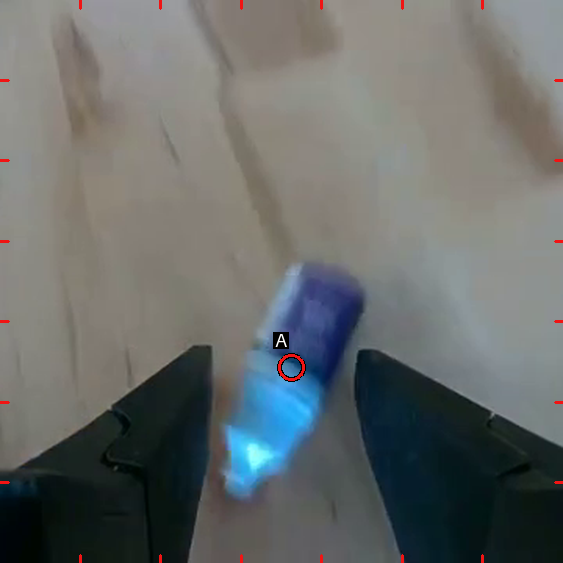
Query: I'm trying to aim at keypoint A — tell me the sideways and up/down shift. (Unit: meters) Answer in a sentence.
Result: The alignment correction needed for keypoint A in the gripper's own frame is 0.001 m left and 0.003 m up.
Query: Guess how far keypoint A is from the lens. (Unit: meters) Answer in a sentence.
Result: Relative to the camera, keypoint A sits at a depth of 0.106 m.
